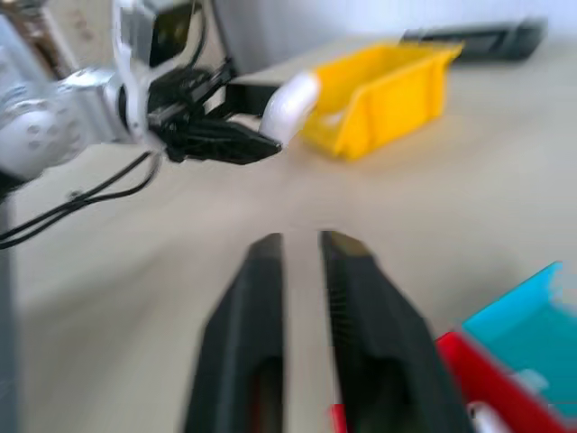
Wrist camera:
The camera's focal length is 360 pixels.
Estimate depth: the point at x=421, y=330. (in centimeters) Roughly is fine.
Roughly 6 cm.

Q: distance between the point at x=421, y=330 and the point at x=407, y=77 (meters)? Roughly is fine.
About 0.35 m, straight-line.

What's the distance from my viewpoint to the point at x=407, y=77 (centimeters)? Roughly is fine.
36 cm from the camera.

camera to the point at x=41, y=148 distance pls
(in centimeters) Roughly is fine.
Close to 26 cm.

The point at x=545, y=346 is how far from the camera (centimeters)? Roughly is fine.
Roughly 18 cm from the viewpoint.

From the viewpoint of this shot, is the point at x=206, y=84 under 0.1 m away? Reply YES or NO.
NO

